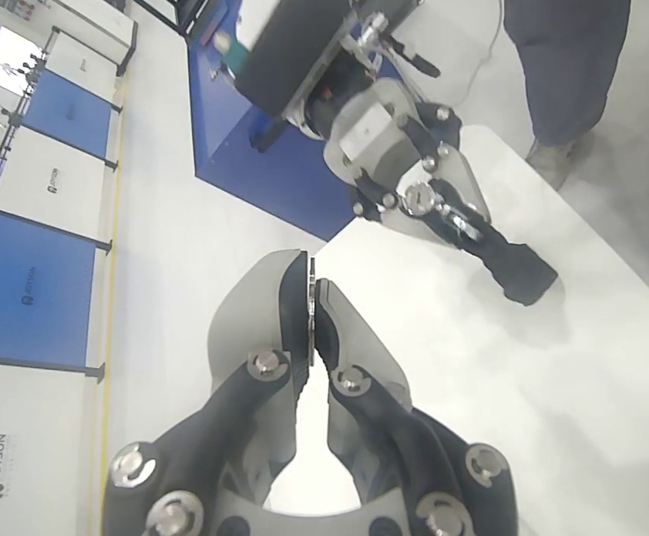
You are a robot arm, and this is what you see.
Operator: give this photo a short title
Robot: two robot grippers at work
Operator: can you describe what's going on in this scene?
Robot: a grey and black gripper is pinching something thin and metallic above a white surface. another robot gripper reaches in from the top, and someone in dark trousers is standing nearby. blue and white panels line the left side.
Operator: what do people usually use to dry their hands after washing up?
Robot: a towel
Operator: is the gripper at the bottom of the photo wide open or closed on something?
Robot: closed on something thin
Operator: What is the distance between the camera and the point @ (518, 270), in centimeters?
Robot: About 22.6 centimetres
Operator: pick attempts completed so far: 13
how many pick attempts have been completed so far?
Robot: 13 pick attempts have been completed so far.
